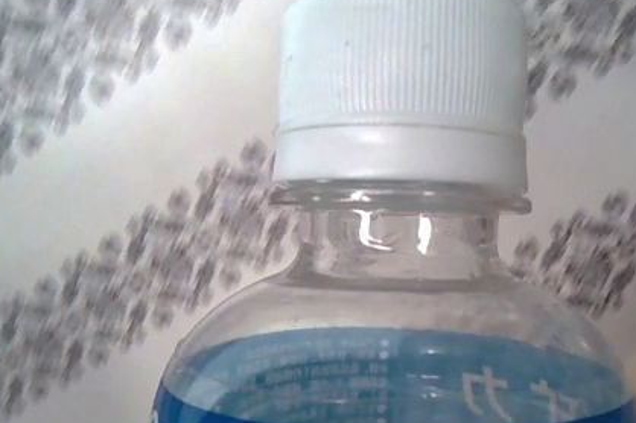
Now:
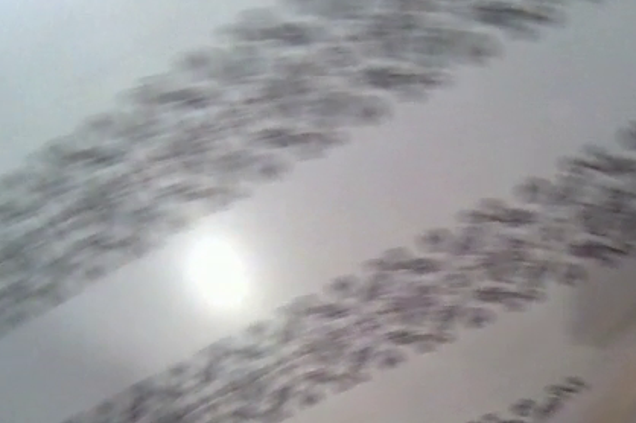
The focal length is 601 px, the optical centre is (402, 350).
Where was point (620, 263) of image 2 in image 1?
[608, 314]
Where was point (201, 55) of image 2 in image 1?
[254, 145]
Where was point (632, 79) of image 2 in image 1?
[604, 157]
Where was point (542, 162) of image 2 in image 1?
[532, 225]
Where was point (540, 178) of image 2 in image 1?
[531, 239]
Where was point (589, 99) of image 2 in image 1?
[569, 173]
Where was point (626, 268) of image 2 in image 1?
[614, 318]
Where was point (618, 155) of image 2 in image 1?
[598, 219]
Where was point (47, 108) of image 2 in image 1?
[137, 187]
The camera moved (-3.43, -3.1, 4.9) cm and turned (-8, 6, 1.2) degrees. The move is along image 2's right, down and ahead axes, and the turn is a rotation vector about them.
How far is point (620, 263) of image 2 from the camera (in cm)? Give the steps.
Match in image 1: (608, 314)
Lens distortion: small
Without the rotation = (608, 314) rotated by (8, -6, -1.2) degrees = (541, 227)
Parallax in x = 541 - 620 = -79 px
Pixels from centre = 541 - 402 = 139 px
Depth = (focal length · move right - pixels from centre · move ahead) / parallax = (601 · (-3.43) - 139 · 4.9) / (-79) = (-2061.43 - 681.1) / (-79) = -2742.53 / (-79) = 34.7 cm
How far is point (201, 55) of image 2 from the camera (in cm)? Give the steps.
Match in image 1: (254, 145)
Lens distortion: small
Without the rotation = (254, 145) rotated by (8, -6, -1.2) degrees = (168, 41)
Parallax in x = 168 - 201 = -33 px
Pixels from centre = 168 - 402 = -234 px
Depth = (focal length · move right - pixels from centre · move ahead) / parallax = (601 · (-3.43) - (-234) · 4.9) / (-33) = (-2061.43 - (-1146.6)) / (-33) = -914.83 / (-33) = 27.7 cm
